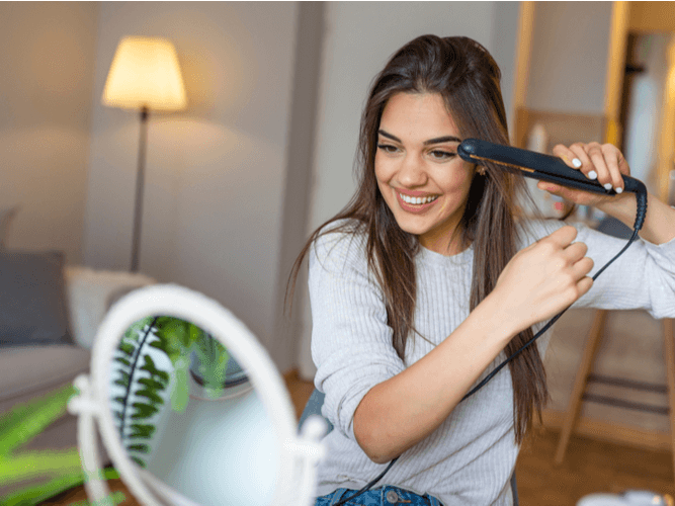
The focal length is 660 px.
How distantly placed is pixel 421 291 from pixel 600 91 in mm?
2541

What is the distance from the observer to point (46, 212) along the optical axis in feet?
10.1

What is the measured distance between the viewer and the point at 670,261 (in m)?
0.96

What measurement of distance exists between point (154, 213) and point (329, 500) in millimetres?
2625

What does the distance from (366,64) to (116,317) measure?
120 inches

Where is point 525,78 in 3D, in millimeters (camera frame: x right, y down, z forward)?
(878, -814, 3077)

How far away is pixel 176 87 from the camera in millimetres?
2880

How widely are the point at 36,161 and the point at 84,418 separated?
9.53 feet

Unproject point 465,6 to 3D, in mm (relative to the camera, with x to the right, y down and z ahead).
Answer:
(598, -1155, 3097)

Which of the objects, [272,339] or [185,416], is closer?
[185,416]

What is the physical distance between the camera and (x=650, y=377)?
2.74 meters

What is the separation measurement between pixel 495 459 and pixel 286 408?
67 centimetres

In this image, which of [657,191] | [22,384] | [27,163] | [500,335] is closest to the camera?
[500,335]

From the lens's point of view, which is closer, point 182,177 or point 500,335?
point 500,335

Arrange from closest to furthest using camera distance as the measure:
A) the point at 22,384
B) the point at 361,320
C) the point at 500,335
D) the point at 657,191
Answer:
the point at 500,335 < the point at 361,320 < the point at 22,384 < the point at 657,191

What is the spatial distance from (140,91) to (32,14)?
1.92 feet

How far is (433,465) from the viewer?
2.89ft

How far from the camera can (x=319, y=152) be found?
3.36m

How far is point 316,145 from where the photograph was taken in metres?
3.37

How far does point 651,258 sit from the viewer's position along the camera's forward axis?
993mm

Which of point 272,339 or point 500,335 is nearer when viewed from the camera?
point 500,335

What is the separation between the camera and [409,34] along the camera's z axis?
3.19 metres

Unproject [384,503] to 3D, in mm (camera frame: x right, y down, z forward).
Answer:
(55, 295, 779)
